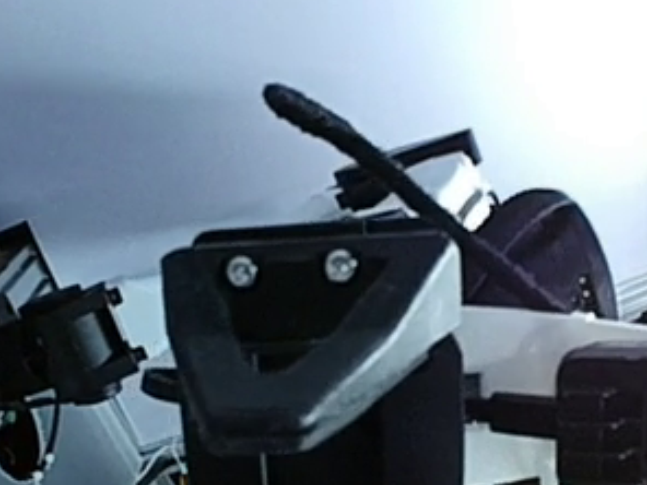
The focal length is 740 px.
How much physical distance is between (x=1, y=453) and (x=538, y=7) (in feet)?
2.144

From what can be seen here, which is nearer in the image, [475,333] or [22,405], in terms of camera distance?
[475,333]

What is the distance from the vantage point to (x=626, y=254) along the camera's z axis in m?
0.791

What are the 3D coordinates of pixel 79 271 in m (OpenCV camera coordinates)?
(-0.262, 0.031, 0.763)

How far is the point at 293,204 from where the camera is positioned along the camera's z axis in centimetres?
75.3

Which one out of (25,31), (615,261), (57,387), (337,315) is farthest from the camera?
(615,261)

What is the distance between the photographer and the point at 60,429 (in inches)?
26.28

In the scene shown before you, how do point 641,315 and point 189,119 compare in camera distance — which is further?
point 641,315

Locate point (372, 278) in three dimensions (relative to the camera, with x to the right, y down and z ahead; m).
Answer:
(0.010, 0.008, 0.155)

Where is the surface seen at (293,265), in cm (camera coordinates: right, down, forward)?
(-0.6, 0.5, 16.1)

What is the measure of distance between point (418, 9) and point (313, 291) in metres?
0.597

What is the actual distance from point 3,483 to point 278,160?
40.3 centimetres

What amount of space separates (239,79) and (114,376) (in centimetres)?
33.0

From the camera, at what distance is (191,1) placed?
682 millimetres

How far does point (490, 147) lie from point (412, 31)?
0.473ft

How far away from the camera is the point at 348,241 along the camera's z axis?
0.163 metres

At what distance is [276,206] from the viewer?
2.467 feet

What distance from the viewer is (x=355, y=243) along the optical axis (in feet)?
0.530

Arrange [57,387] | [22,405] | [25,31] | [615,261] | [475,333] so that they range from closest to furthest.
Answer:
1. [475,333]
2. [57,387]
3. [22,405]
4. [25,31]
5. [615,261]

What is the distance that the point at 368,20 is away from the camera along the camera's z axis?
27.51 inches

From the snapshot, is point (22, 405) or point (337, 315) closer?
point (337, 315)

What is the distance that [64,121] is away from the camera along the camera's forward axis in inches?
27.85

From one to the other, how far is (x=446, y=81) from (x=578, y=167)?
17.2 centimetres
